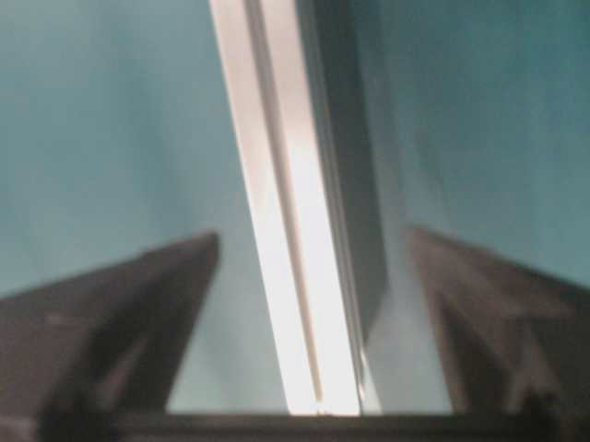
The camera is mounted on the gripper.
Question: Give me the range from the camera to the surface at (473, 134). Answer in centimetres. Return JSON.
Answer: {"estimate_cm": 24.6}

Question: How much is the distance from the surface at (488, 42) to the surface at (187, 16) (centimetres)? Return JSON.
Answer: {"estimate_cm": 12.2}

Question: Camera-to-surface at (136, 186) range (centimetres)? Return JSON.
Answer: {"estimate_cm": 28.5}

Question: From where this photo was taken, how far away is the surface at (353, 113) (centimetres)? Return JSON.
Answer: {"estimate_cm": 25.1}

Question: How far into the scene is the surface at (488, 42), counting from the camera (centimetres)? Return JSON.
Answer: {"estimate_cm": 23.3}

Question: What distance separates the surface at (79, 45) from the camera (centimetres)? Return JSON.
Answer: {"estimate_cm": 26.3}

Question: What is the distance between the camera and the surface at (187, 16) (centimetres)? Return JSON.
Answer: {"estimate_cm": 25.0}

